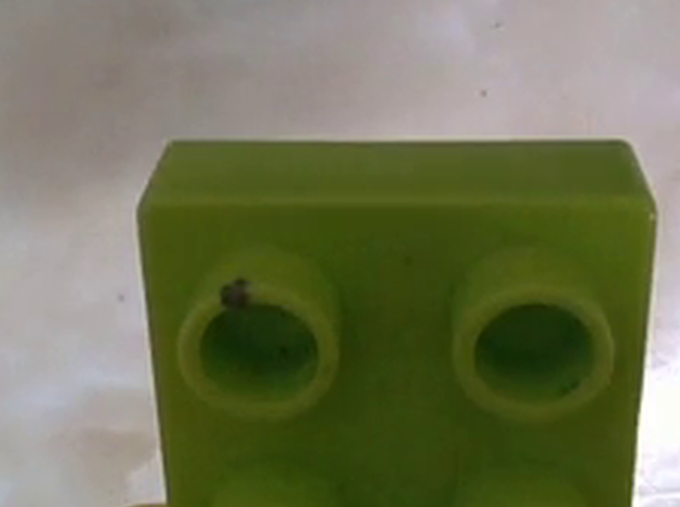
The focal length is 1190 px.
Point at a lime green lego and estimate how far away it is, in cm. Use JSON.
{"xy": [397, 330], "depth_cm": 7.3}
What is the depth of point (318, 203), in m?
0.071
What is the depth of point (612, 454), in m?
0.077
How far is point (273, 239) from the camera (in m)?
0.071
